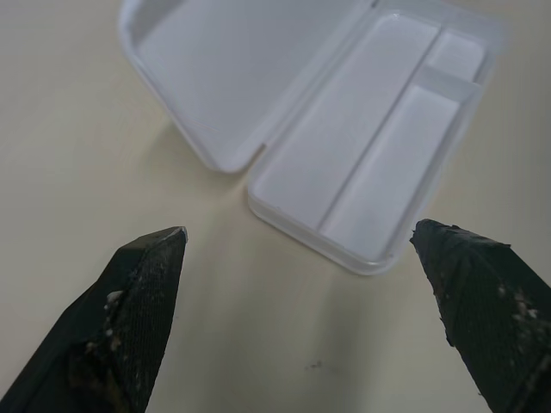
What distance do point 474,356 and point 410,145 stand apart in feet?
0.502

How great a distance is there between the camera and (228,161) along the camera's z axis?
0.594 feet

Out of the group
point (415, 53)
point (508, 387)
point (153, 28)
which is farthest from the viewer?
point (415, 53)

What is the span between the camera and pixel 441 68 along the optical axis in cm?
22.8

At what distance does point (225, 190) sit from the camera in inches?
7.66

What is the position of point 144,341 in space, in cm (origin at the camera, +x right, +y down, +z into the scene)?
(-2.7, 2.7, 7.0)

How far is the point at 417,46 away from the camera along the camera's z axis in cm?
23.5

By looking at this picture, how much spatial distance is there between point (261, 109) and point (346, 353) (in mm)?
133

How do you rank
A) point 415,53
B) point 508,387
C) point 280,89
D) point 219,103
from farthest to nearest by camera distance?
point 415,53 > point 280,89 > point 219,103 > point 508,387

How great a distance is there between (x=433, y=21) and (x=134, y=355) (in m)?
0.285

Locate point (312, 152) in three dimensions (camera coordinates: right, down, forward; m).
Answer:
(0.022, -0.035, 0.202)

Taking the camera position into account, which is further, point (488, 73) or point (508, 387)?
point (488, 73)

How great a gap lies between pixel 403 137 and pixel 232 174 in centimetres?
10.6

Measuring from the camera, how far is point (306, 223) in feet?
0.606

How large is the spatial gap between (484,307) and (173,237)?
7.6 centimetres

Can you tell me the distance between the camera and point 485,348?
0.230 ft

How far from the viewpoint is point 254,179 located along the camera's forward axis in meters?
0.194

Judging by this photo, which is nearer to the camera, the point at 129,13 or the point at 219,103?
the point at 129,13

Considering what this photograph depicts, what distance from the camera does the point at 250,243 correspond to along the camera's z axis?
18.3 centimetres

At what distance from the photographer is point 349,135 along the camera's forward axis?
20.6 cm

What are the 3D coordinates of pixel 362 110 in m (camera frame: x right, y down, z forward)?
(0.055, -0.064, 0.213)

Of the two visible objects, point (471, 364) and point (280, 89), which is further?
point (280, 89)
